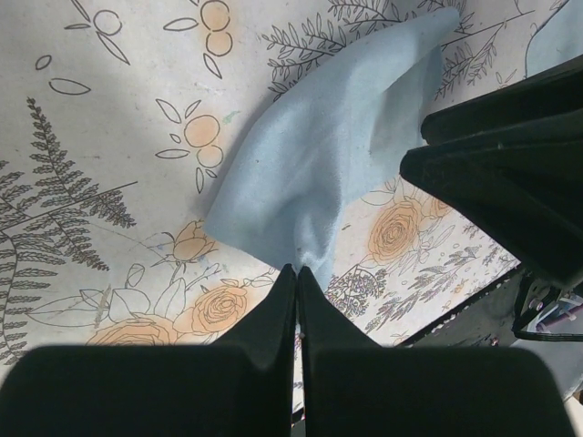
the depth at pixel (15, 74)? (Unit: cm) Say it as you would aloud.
ten centimetres
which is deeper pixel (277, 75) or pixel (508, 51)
pixel (508, 51)
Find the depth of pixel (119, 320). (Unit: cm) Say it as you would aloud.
fifteen centimetres
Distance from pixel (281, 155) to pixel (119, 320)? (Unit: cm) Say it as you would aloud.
nine centimetres
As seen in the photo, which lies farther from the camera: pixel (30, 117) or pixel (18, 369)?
pixel (30, 117)
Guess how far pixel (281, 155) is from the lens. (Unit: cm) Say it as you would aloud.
fifteen centimetres
